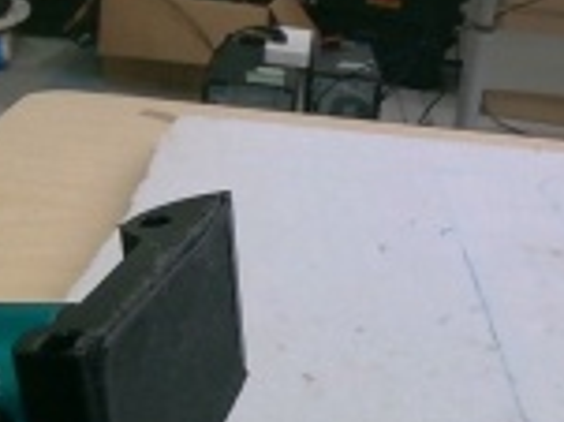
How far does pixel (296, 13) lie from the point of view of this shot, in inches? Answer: 108.3 in
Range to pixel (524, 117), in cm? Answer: 270.6 cm
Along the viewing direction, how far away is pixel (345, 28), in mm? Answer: 2919 mm
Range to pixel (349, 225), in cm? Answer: 33.4 cm
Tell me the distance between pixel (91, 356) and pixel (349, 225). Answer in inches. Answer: 10.5 in
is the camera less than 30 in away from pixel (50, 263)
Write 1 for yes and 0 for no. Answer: 1
